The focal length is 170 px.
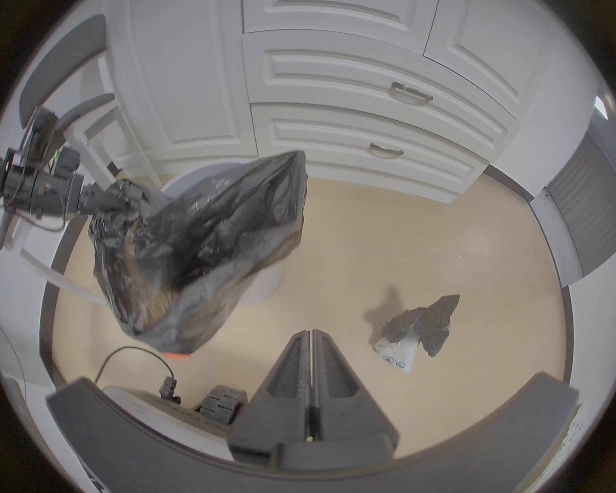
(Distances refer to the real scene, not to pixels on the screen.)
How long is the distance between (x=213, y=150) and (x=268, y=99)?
0.27 m

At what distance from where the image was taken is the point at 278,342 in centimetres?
33.3

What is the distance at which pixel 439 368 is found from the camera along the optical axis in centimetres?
31.0

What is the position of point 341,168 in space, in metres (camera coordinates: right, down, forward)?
(0.113, -0.267, 0.524)

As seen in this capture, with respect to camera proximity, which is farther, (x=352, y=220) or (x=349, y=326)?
(x=352, y=220)

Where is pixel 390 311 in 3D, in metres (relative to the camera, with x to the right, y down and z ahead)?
(0.208, 0.161, 0.376)

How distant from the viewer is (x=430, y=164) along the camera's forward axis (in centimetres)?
43.5

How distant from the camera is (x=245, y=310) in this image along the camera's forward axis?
0.36 metres

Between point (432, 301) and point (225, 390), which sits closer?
point (225, 390)

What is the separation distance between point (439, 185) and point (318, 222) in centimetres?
49.1

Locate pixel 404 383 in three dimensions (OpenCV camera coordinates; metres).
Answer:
(0.234, 0.331, 0.296)

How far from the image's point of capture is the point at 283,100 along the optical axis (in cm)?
33.1

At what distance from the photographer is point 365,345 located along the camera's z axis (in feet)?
1.11

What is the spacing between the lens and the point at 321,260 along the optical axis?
432 mm

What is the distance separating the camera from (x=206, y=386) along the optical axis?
267 mm

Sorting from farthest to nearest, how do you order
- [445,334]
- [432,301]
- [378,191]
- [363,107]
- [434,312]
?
1. [378,191]
2. [432,301]
3. [363,107]
4. [434,312]
5. [445,334]

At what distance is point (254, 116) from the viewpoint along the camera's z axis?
0.37 metres

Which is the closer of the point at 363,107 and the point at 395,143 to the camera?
the point at 363,107

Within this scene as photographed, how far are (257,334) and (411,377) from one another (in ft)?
1.28

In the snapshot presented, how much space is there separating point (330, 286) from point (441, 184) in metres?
0.56

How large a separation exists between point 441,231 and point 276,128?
65.6cm

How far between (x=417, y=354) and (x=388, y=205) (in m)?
0.47

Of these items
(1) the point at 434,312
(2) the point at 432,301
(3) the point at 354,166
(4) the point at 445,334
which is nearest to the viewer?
(4) the point at 445,334
